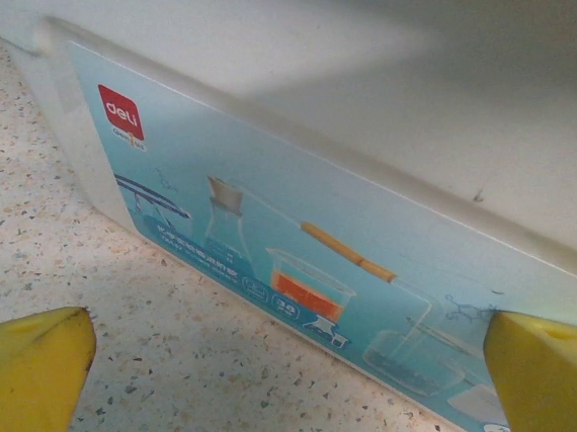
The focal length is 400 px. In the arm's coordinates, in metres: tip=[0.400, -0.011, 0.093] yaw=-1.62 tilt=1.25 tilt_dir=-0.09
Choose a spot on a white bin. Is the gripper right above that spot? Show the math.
White bin: at (363, 98)
Going straight down, the gripper lands at: (262, 421)
Error right in the picture ≈ 0.008 m
Error up in the picture ≈ 0.022 m
Picture right, in the arm's axes = (cos(yaw), sin(yaw)) = (cos(-1.62), sin(-1.62)) = (-0.049, -0.999)
Picture up, in the arm's axes = (-sin(yaw), cos(yaw)) = (0.999, -0.049)
Move = error right × picture right + error up × picture up = 0.008 × (-0.049, -0.999) + 0.022 × (0.999, -0.049) = (0.022, -0.009) m
Target = tip + move = (0.400, -0.011) + (0.022, -0.009) = (0.422, -0.020) m
Length of the move = √(0.022² + (-0.009)²) = 0.024 m
Lined up (within 0.02 m)? 0.024 ≥ 0.02, so no
